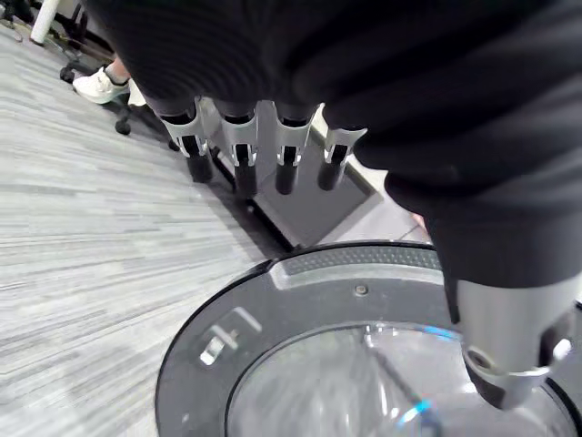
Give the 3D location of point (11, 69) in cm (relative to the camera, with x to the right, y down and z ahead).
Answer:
(-100.7, -55.3, 93.9)

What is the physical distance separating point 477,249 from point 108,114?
138.5 centimetres

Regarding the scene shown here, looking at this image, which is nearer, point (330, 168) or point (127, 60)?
point (127, 60)

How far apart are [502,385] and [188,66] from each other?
5.12 inches

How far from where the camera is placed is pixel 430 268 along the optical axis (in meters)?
0.22

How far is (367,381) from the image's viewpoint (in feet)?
0.65

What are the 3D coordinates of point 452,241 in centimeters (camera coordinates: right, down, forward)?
(3.8, 0.4, 6.8)

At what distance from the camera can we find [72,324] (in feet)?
1.72

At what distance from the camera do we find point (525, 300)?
6.4 centimetres

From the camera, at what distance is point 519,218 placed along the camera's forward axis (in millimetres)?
55

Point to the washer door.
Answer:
(274,300)

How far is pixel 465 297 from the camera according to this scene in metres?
0.08

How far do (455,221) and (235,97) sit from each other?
2.65 inches

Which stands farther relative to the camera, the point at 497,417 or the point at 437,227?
the point at 497,417

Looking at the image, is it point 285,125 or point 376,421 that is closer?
point 285,125

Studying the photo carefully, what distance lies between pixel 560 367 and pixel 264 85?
0.27m

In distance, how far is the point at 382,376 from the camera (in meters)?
0.19

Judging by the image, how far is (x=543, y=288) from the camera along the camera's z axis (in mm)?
61
